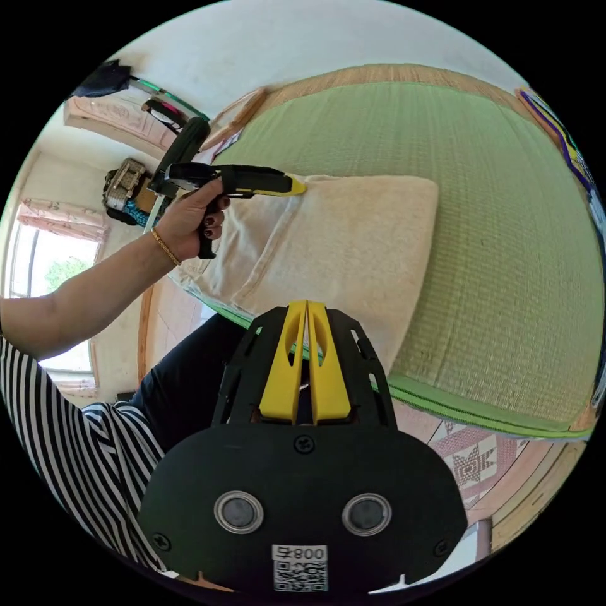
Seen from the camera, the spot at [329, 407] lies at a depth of 2.4 inches.
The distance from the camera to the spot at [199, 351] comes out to 11.5 inches.
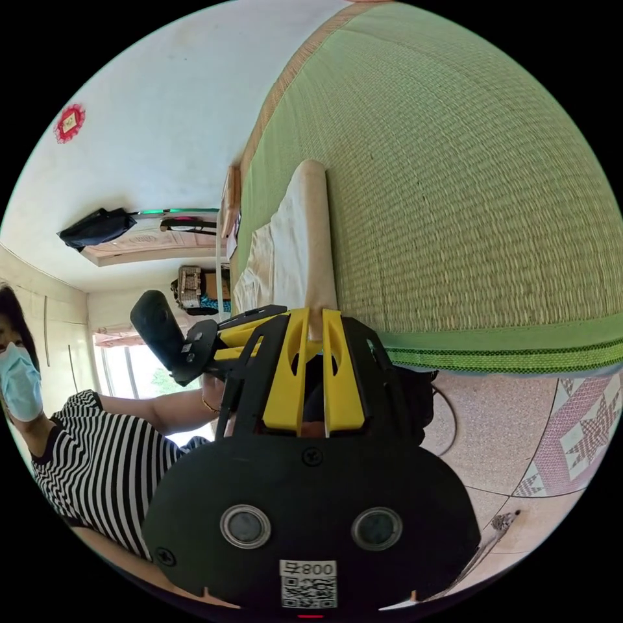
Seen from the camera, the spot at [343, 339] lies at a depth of 3.7 inches.
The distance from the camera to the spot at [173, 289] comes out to 84.6 inches.
